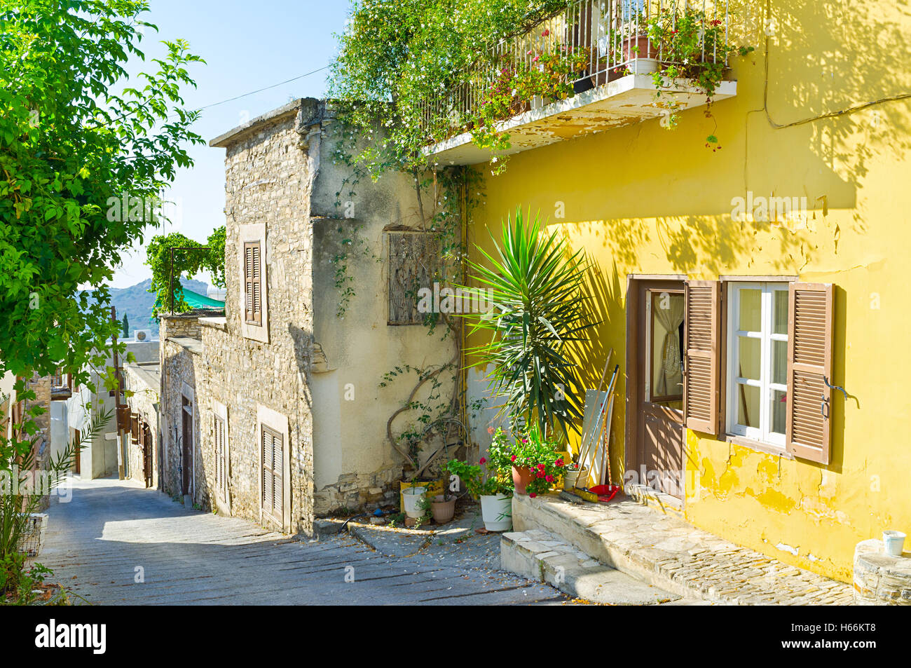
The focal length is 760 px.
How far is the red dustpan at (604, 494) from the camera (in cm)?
716.8
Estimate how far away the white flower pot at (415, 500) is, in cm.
876.6
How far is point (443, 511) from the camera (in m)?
8.75
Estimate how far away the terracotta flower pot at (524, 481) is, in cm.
740.2
